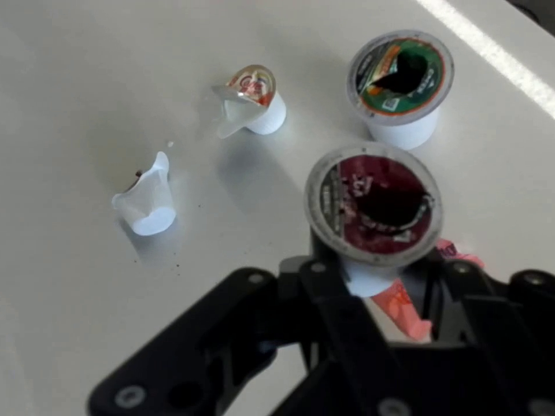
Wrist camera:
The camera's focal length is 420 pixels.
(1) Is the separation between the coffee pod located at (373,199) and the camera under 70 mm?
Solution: Nope
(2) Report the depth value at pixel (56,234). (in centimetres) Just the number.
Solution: 29.3
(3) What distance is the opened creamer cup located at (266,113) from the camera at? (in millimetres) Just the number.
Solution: 240
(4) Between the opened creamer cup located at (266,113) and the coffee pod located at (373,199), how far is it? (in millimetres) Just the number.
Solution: 111
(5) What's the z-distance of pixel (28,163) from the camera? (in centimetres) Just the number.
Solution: 32.0
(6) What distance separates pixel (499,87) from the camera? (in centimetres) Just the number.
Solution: 22.5
